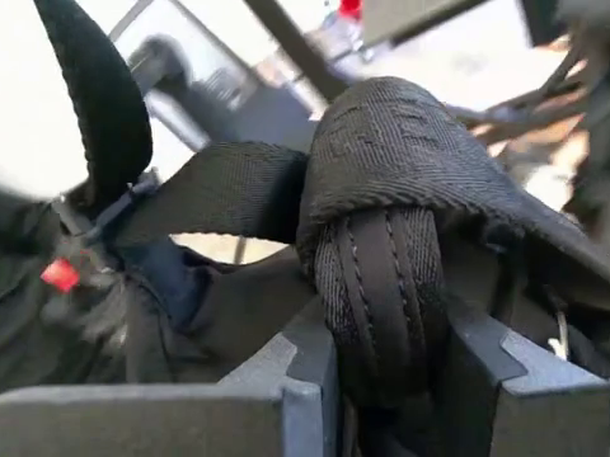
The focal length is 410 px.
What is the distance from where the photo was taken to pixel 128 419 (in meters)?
0.036

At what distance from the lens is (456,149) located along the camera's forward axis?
0.299 feet

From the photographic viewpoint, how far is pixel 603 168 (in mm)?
253

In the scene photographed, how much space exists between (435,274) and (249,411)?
5.3cm

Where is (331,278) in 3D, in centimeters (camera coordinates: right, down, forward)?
(0.5, 1.0, 8.2)

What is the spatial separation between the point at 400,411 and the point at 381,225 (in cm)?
4.2

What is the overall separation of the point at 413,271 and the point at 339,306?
16 mm

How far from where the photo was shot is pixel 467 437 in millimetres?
71

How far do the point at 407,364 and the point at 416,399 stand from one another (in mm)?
10

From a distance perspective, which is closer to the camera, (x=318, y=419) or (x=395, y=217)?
(x=318, y=419)

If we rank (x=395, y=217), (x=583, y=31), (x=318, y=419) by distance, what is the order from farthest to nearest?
(x=583, y=31) > (x=395, y=217) > (x=318, y=419)

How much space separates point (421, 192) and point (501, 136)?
657 mm

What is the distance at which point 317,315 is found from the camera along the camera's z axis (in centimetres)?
8.3

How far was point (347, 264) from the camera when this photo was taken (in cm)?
8.0

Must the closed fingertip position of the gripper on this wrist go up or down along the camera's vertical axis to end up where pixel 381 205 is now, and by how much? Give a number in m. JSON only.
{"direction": "up", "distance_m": 0.024}

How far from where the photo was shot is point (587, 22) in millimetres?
231

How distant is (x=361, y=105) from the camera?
0.328 ft

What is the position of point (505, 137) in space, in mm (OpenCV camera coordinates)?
(327, -148, 643)

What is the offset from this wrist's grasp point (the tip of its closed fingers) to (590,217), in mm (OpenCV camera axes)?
(167, -26, 146)

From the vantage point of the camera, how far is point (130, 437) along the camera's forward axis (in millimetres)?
37

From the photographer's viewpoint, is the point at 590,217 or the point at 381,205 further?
the point at 590,217

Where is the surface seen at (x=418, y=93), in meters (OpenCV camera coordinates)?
(0.029, -0.034, 0.101)

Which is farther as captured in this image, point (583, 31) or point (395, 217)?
point (583, 31)

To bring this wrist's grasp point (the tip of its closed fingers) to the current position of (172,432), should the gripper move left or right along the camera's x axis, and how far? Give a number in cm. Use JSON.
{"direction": "left", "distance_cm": 3.3}

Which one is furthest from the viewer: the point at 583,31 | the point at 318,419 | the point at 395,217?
the point at 583,31

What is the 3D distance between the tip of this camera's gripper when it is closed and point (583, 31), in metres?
0.243
